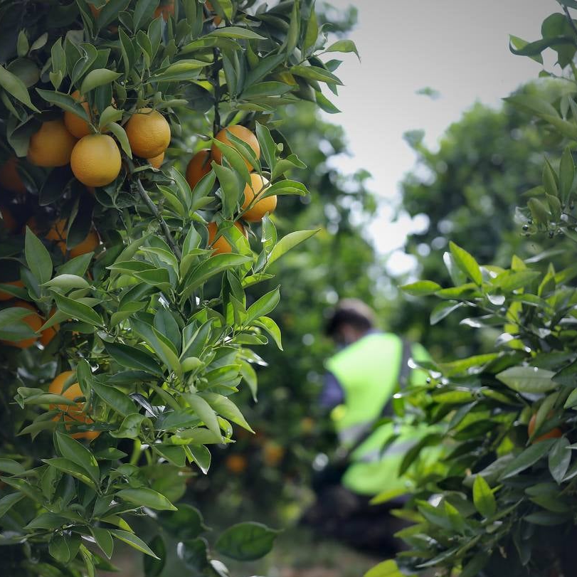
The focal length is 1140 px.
**Question:** What is the distance between the camera and the ripe orange @ (71, 409)? No need to be exact.
**Answer:** It's roughly 1.4 meters from the lens.

